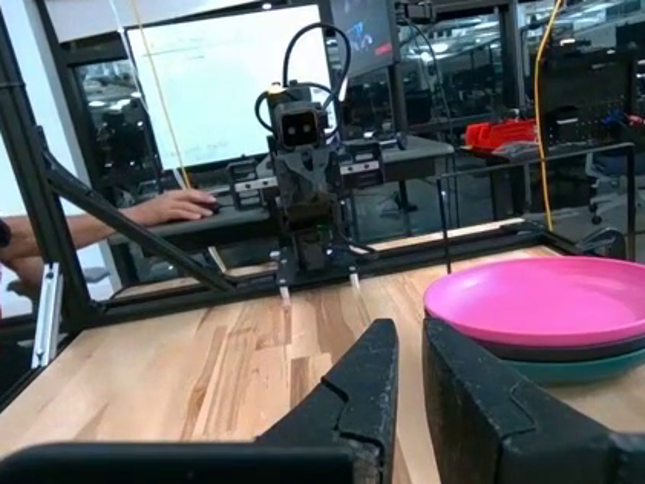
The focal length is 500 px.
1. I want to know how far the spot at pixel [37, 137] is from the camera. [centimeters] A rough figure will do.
71 cm
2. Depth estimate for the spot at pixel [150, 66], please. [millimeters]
3120 mm
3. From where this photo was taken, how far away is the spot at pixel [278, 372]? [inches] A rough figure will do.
21 in
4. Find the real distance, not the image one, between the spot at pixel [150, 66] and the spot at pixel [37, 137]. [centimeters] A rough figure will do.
267 cm
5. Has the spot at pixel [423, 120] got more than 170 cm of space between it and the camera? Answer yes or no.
yes
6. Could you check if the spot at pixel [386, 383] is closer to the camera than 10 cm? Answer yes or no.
yes
